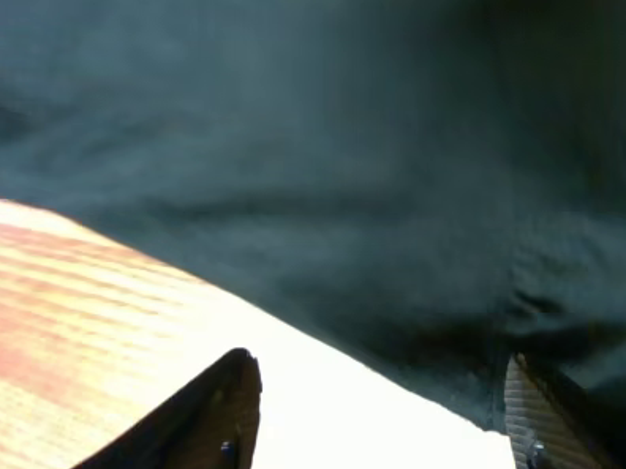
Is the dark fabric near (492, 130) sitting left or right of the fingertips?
Right
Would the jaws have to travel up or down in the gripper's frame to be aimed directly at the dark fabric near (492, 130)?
Up
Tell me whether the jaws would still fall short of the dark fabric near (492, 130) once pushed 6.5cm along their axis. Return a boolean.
False
